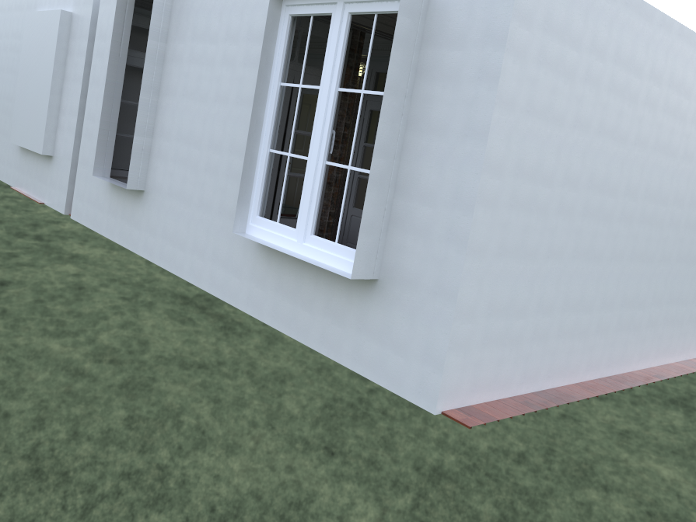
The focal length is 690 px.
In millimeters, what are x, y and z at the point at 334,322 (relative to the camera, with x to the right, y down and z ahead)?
(-103, 456, 5147)

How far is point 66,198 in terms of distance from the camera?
9.18 m

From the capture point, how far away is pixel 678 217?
617 cm

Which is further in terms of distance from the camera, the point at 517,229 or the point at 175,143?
the point at 175,143

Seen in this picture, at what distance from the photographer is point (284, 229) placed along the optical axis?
5.42 m

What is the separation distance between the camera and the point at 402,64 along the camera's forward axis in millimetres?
4466

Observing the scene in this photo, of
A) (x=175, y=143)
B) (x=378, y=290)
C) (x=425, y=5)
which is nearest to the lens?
(x=425, y=5)

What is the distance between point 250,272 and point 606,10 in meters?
3.48

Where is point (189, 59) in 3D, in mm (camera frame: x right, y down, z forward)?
(-1600, -2031, 6853)

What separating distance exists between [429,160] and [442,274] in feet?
2.47

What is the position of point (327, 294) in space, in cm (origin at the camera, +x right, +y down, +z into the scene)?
(-16, 25, 521)

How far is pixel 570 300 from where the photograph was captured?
5218mm

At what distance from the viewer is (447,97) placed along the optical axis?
172 inches

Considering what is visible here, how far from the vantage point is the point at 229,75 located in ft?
20.7

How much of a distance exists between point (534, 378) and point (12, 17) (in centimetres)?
1042

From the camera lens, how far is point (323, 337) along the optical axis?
5235mm

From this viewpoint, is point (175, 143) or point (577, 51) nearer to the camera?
point (577, 51)

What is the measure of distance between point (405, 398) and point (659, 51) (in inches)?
132

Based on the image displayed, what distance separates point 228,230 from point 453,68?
109 inches

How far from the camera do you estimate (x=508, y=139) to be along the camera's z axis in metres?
4.26

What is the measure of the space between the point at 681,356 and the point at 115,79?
22.5 ft

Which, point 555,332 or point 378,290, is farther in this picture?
point 555,332

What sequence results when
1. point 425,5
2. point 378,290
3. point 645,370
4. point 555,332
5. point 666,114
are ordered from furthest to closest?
point 645,370, point 666,114, point 555,332, point 378,290, point 425,5
